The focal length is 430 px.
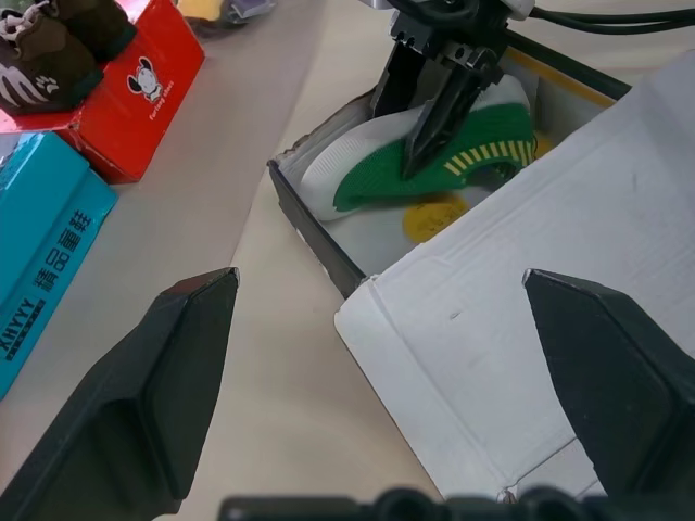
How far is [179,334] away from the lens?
0.227 ft

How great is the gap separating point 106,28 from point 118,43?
0.52 inches

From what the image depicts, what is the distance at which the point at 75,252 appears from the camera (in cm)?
35.7

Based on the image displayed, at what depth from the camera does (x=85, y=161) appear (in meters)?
0.357

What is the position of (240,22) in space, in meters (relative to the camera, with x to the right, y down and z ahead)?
(-0.114, -0.257, 0.456)

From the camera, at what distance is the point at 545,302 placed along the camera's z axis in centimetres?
9.6

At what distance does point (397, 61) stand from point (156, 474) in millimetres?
244

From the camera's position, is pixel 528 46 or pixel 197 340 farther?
pixel 528 46

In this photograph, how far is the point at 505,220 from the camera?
0.597 ft

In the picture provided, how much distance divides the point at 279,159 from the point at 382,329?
0.140 m

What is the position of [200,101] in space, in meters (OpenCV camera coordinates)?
(-0.146, -0.160, 0.426)

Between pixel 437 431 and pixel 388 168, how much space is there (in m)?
0.147

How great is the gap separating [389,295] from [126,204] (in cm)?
30.4

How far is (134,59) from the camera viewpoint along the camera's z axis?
380mm

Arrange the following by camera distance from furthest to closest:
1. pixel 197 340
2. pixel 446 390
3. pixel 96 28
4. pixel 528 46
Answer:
pixel 96 28 → pixel 528 46 → pixel 446 390 → pixel 197 340

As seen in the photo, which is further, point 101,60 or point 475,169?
point 101,60

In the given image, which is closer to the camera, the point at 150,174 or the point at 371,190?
the point at 371,190

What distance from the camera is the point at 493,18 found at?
216mm

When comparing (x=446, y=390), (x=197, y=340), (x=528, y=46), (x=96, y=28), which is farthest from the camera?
(x=96, y=28)

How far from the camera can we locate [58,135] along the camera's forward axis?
0.336 metres

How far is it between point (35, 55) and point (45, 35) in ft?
0.057

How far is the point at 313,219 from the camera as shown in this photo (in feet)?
0.752

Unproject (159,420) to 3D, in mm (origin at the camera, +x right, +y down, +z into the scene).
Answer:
(-28, 23, 63)
